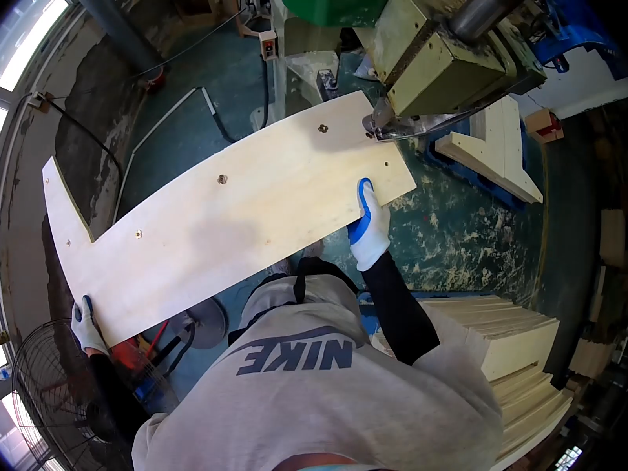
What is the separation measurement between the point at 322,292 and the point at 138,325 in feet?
1.426

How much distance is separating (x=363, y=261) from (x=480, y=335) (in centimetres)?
77.8

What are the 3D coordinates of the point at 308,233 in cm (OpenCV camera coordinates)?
(-0.9, -0.3, 40.4)

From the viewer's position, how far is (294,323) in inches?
14.98

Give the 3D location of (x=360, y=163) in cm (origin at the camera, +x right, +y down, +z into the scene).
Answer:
(8.3, -12.8, 40.9)

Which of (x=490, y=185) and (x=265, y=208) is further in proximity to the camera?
(x=490, y=185)

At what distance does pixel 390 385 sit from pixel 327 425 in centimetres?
9.1

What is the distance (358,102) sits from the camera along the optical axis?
405mm

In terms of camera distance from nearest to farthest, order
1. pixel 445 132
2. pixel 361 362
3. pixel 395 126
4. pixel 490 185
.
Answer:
pixel 361 362
pixel 395 126
pixel 445 132
pixel 490 185

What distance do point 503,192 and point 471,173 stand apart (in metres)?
0.398

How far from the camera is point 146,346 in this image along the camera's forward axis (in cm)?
126.9

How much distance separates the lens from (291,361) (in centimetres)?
26.8

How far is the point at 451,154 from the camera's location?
131.2 cm

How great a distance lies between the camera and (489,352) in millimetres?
672

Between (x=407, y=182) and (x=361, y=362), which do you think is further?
(x=407, y=182)

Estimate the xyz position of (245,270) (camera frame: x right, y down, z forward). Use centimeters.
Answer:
(-11.4, 5.8, 39.1)

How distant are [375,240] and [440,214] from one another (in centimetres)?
136.7

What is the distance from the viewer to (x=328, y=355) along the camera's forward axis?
0.288 meters

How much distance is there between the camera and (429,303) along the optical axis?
1211 millimetres

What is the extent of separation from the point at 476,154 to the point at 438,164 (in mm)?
308

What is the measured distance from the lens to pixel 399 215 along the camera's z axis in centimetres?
148.4

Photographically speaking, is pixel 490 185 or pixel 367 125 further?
pixel 490 185

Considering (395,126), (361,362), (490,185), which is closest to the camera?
(361,362)
